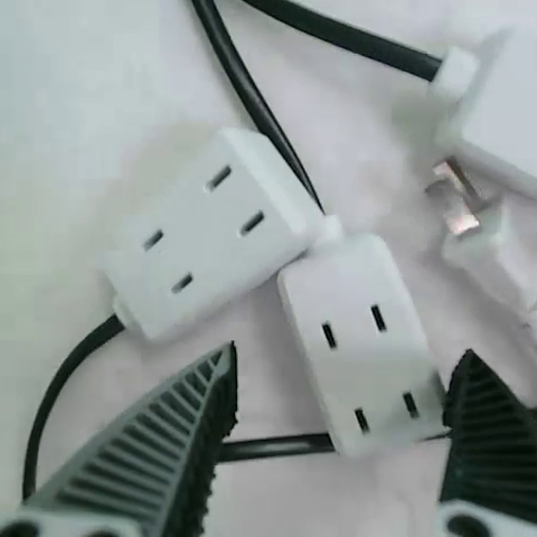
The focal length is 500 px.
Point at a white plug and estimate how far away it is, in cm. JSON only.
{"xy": [235, 217], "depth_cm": 11.1}
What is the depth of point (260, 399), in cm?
14.4
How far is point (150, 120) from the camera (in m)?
0.133
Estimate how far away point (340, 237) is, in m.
0.120
